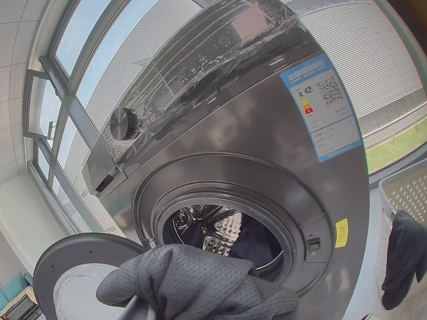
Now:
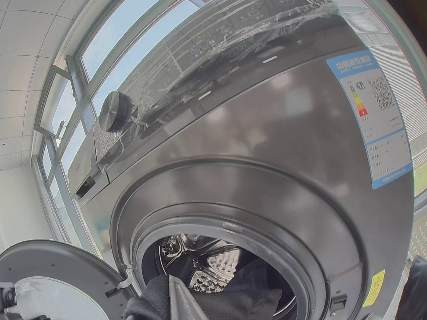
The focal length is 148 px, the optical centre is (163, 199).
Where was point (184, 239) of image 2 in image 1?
[191, 211]
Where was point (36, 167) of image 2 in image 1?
[34, 171]
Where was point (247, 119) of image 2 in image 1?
[223, 126]
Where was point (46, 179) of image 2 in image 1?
[46, 181]
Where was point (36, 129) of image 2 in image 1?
[25, 135]
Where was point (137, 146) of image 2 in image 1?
[147, 149]
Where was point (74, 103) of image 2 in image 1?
[58, 101]
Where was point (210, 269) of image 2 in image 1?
[217, 233]
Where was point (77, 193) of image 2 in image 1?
[97, 189]
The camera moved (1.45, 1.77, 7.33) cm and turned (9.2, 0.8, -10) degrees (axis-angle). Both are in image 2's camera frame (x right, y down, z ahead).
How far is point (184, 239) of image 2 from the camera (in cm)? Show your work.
Same point in image 1: (191, 211)
Lens distortion: small
Corrected for the turn = (191, 211) rotated by (-9.2, -0.8, 10) degrees = (185, 240)
Parallax in x = 185 − 184 = 1 px, too small to triangulate
Depth by eye ≈ 58.2 cm
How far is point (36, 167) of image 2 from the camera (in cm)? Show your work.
Same point in image 1: (34, 171)
Lens distortion: too large to triangulate
Depth by eye ≈ 300.6 cm
